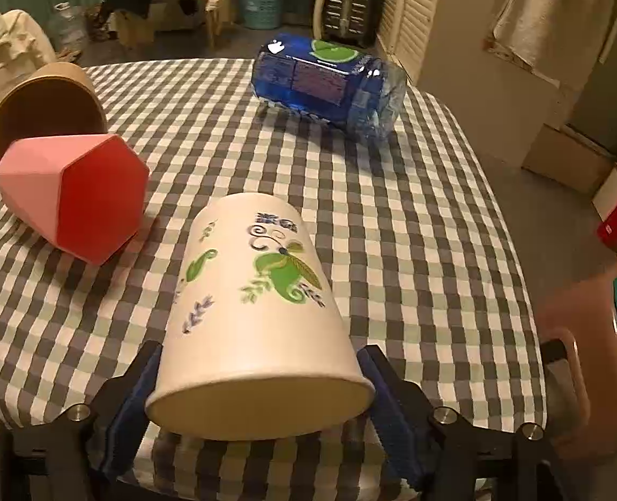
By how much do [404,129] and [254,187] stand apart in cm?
16.0

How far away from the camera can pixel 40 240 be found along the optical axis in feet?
0.507

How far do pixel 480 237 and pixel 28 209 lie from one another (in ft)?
0.899

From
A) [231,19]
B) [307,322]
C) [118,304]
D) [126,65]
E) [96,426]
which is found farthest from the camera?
[231,19]

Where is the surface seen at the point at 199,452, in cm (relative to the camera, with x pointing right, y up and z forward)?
(-4.1, -8.1, 10.9)

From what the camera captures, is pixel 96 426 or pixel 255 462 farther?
pixel 255 462

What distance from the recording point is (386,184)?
228mm

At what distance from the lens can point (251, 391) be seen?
74 millimetres

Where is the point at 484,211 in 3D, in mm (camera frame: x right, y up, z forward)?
(136, 30, 228)

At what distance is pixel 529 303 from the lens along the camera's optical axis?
0.598 ft

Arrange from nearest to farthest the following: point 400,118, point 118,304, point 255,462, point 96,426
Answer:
point 96,426 < point 255,462 < point 118,304 < point 400,118

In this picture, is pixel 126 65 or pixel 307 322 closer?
pixel 307 322

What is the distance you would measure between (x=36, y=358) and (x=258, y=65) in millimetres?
249

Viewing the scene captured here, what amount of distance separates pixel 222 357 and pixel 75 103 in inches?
8.86

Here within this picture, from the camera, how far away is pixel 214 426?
0.087 m

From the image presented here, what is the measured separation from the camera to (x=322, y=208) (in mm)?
205

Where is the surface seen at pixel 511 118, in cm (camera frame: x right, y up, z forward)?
(86.1, 54.4, 110.6)

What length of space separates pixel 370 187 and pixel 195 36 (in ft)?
7.683

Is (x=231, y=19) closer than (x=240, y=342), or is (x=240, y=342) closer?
(x=240, y=342)

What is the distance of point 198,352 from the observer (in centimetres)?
7.6

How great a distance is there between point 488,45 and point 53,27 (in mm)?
2837

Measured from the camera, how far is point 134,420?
70 millimetres

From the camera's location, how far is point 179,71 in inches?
12.39
